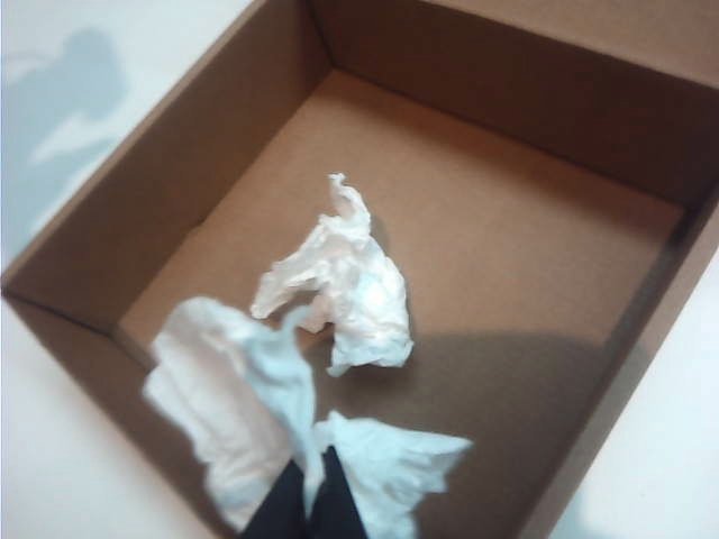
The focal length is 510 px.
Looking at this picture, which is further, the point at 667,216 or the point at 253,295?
the point at 253,295

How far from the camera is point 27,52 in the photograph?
0.375m

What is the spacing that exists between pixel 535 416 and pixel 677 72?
12.0 cm

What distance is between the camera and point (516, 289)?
202 mm

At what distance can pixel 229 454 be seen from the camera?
11.7 centimetres

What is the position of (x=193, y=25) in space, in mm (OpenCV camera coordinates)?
(-111, -157, 331)

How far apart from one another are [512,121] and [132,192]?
167 millimetres

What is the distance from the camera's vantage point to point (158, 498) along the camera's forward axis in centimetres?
21.1

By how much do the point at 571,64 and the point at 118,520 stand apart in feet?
0.816

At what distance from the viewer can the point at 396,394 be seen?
19.7 cm

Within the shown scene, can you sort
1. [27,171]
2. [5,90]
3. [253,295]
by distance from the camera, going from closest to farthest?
[253,295] < [27,171] < [5,90]

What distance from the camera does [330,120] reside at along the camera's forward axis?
265mm

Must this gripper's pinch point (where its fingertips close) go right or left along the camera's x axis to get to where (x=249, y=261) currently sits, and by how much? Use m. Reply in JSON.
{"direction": "left", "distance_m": 0.046}

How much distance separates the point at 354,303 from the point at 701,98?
127 millimetres

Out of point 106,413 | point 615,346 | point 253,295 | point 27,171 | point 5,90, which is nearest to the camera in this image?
point 106,413

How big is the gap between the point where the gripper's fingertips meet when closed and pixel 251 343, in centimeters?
3.1

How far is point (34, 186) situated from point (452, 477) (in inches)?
11.56

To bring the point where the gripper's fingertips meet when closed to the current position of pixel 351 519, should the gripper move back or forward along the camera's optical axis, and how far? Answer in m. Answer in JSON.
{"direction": "back", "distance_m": 0.017}

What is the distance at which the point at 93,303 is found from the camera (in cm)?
23.1

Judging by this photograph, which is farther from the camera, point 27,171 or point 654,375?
point 27,171

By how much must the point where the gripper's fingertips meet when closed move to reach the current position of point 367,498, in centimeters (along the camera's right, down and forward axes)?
(0.9, 1.6, 2.3)

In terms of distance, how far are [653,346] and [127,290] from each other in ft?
0.715

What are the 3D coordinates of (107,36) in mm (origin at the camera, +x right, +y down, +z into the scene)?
(-178, -160, 354)

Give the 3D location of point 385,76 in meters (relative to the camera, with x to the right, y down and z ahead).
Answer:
(0.010, -0.094, 0.253)

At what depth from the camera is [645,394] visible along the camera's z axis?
17.7cm

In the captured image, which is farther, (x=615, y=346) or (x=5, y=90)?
(x=5, y=90)

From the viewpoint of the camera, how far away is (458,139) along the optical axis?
238 mm
